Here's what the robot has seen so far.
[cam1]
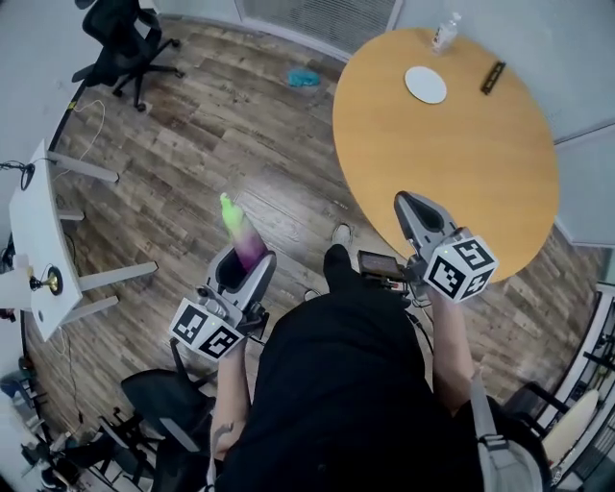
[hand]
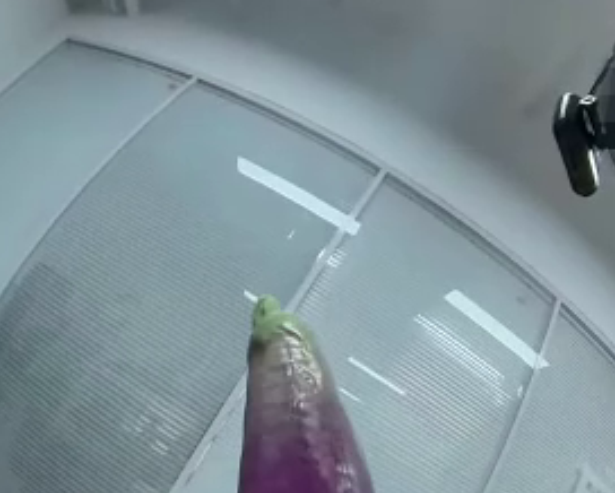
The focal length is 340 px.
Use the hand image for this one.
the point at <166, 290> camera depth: 1.32 m
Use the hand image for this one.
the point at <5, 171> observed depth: 1.55 m
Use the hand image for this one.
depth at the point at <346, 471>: 0.08 m
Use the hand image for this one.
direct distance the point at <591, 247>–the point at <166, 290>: 2.44 m
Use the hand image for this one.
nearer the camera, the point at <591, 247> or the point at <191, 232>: the point at <191, 232>
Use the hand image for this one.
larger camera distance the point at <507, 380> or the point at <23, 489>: the point at <507, 380>
